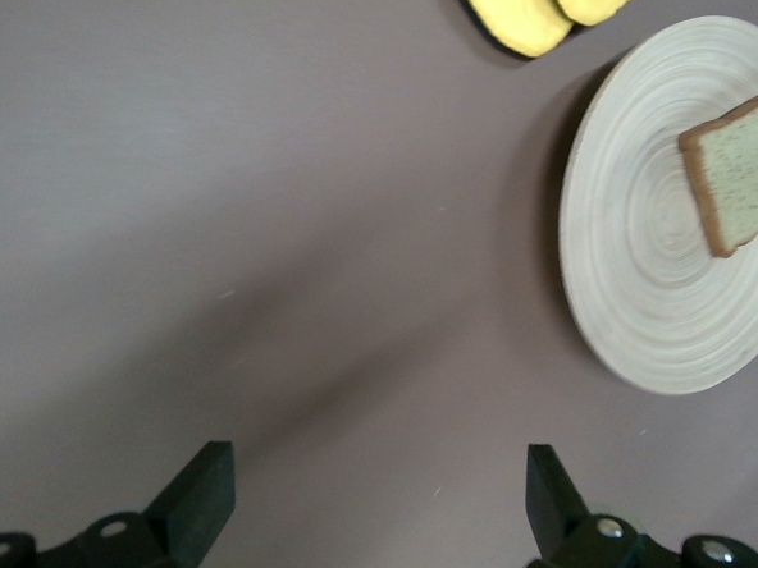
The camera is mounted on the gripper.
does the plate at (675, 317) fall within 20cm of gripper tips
no
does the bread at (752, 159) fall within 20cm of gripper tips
no
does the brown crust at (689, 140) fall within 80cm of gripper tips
yes
